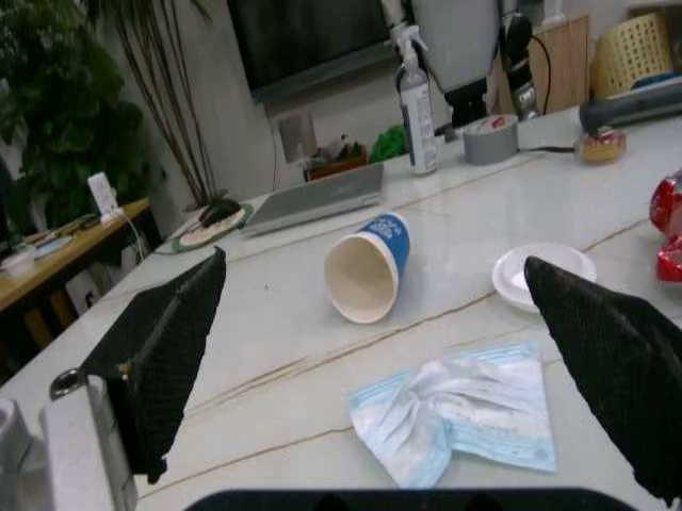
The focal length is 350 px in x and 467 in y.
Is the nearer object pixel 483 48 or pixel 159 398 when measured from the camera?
pixel 159 398

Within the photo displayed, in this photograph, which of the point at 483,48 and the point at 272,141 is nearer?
the point at 483,48

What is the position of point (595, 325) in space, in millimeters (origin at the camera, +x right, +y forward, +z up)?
(66, 87, -13)

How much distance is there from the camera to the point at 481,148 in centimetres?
66.8

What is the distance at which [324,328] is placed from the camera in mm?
432

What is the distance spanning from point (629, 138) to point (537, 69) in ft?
5.104

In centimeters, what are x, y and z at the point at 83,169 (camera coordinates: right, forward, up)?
(-169.3, 226.9, 44.4)

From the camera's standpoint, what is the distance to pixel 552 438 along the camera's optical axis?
25.0 centimetres

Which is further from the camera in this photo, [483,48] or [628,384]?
[483,48]

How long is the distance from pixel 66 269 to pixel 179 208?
1718 millimetres

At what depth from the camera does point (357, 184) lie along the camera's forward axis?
0.749m

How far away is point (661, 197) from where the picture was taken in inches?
13.95

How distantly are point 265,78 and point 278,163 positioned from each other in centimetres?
48.0

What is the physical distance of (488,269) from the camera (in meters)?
0.422

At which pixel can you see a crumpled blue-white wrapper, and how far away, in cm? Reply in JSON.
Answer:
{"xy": [457, 409], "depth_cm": 28.9}

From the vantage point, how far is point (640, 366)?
0.075 m

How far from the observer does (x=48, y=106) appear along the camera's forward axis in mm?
2253

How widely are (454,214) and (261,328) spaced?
327mm
